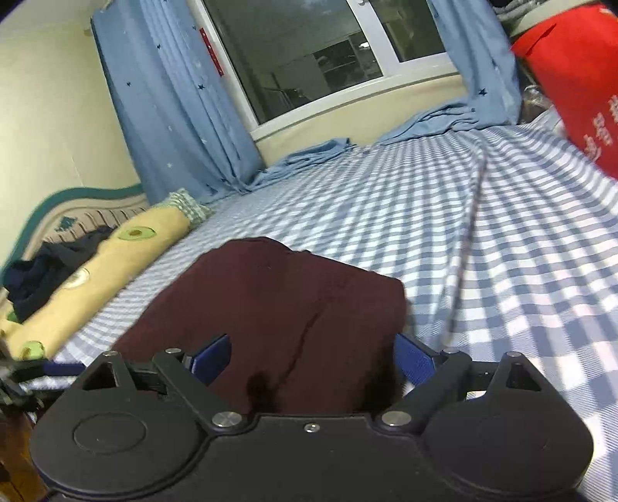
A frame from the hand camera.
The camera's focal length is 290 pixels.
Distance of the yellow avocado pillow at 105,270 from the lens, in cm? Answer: 77.6 cm.
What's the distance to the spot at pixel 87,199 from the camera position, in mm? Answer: 1369 mm.
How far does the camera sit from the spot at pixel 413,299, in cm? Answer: 24.7 cm.
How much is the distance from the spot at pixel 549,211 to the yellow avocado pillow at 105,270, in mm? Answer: 1111 mm.
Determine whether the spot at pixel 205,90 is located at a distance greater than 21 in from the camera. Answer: Yes.
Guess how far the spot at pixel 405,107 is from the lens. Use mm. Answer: 1189 mm.
